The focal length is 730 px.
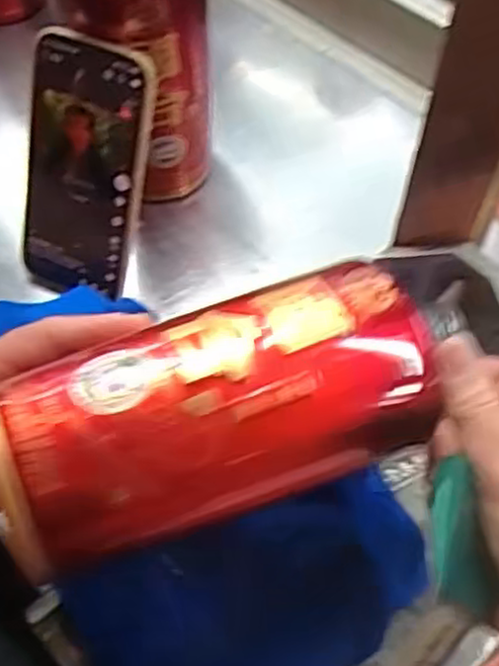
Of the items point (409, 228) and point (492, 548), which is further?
point (409, 228)

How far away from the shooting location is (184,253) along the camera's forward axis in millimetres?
496

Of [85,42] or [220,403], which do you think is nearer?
[220,403]

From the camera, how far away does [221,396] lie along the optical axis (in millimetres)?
255

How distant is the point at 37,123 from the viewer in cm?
42.1

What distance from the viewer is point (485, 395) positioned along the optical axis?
28.1cm

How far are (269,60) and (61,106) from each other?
0.263 meters

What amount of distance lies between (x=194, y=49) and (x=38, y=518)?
0.926 feet

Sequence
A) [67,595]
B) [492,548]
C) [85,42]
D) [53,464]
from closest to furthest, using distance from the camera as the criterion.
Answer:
[53,464] < [492,548] < [67,595] < [85,42]

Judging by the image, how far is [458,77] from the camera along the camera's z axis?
28.2 cm

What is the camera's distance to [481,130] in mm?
290

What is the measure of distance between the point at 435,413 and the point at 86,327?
14.5 cm

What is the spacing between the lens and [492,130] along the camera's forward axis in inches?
11.29

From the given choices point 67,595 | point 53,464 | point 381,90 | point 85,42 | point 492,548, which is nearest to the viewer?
point 53,464

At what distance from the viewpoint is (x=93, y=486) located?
243 mm

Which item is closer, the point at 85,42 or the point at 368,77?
the point at 85,42

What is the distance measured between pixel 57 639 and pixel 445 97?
0.983 ft

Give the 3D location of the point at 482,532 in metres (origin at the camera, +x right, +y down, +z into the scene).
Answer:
(0.086, 0.074, 0.273)

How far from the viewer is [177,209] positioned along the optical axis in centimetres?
51.1

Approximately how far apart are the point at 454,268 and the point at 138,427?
177 mm

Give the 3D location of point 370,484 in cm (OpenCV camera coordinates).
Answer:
(6.3, 8.0, 38.5)

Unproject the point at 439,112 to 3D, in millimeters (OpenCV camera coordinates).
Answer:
(79, -92, 303)

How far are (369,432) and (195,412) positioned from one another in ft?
0.254
